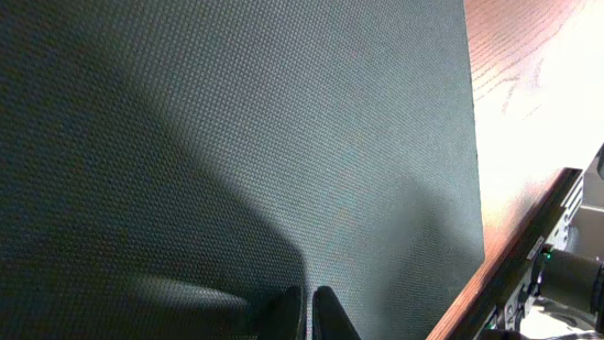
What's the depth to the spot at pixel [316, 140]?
Roughly 4.1 in.

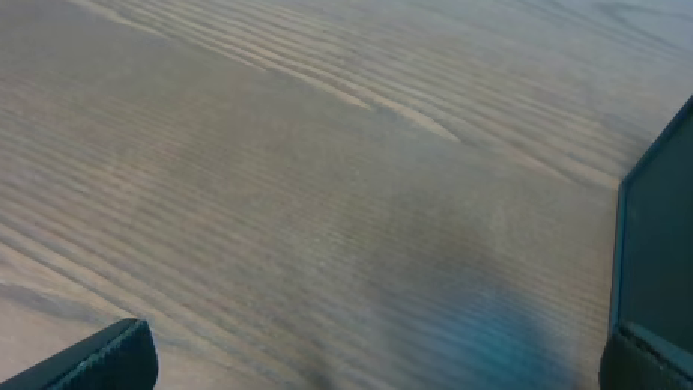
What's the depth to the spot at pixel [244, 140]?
Roughly 11.7 in.

